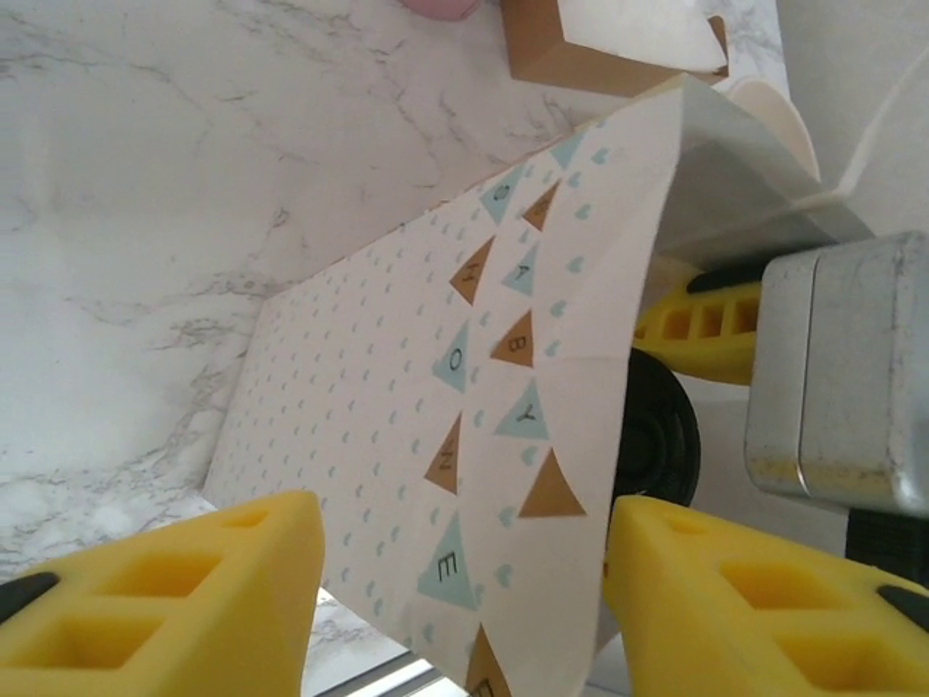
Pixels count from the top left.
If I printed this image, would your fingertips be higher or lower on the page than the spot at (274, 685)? higher
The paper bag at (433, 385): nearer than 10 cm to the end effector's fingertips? yes
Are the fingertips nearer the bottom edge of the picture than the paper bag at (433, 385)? yes
